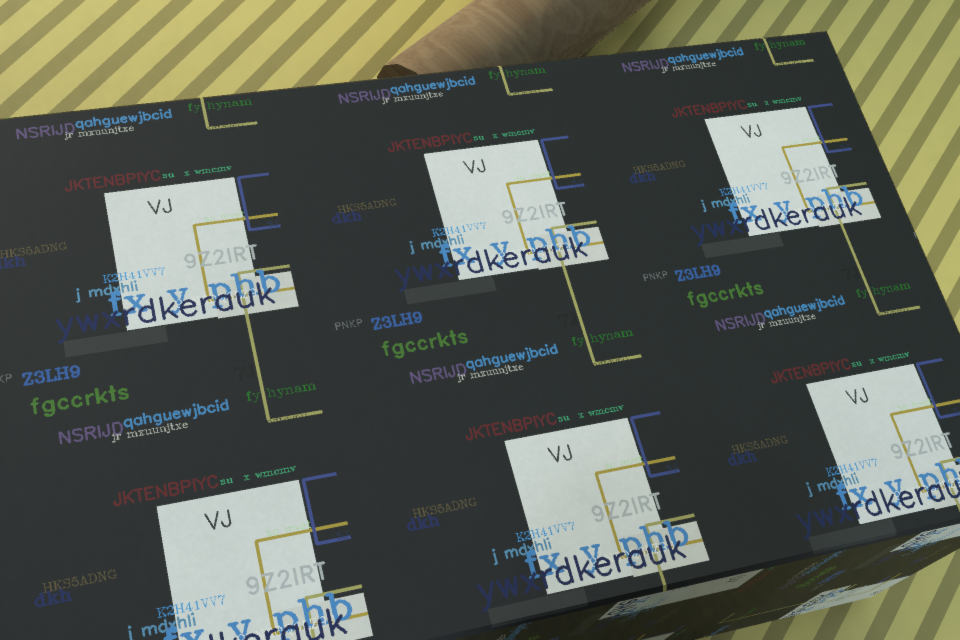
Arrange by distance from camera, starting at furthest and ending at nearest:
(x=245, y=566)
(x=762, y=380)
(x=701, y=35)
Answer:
(x=701, y=35)
(x=762, y=380)
(x=245, y=566)

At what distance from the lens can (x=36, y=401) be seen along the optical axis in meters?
0.192

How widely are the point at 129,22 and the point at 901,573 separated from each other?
204 mm

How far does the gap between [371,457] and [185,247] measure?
0.045 metres

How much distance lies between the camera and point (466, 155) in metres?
0.225

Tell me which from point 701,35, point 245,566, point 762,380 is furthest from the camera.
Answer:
point 701,35

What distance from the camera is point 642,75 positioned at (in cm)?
23.9

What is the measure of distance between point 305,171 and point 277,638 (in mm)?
77

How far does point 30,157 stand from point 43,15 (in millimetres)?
100

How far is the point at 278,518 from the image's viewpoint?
19.1cm

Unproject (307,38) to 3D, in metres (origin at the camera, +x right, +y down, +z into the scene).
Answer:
(-0.040, -0.066, 0.306)

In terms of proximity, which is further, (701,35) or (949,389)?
(701,35)

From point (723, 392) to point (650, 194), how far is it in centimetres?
3.8

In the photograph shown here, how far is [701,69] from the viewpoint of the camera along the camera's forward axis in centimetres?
24.3

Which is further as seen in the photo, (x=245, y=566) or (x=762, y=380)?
(x=762, y=380)

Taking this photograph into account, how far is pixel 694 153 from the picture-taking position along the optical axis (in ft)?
0.767

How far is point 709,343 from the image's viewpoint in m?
0.217

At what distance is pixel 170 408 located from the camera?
195mm

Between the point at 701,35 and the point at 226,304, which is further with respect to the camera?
the point at 701,35

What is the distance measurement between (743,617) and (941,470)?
0.172 ft

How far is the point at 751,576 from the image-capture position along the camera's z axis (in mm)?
206

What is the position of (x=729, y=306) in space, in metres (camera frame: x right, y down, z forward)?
(0.042, -0.002, 0.221)

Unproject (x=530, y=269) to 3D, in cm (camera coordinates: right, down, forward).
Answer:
(0.8, -0.8, 21.7)
